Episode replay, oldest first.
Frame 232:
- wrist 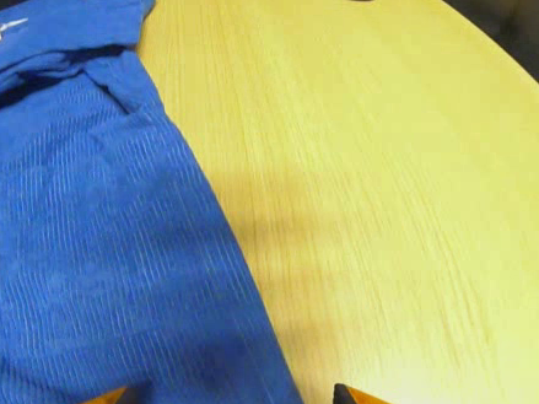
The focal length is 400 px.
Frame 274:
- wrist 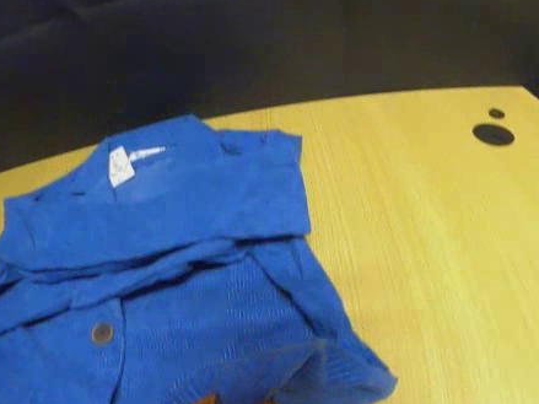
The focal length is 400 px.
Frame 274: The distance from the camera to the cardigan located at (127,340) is 28.2 centimetres.
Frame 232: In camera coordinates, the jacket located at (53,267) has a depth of 18.6 centimetres.
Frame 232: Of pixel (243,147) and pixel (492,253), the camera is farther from pixel (243,147).
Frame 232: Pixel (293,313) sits 18.7 centimetres from the camera.
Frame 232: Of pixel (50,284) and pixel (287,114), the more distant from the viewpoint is pixel (287,114).
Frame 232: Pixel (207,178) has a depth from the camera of 24.0 centimetres.
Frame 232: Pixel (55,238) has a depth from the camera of 19.7 centimetres.
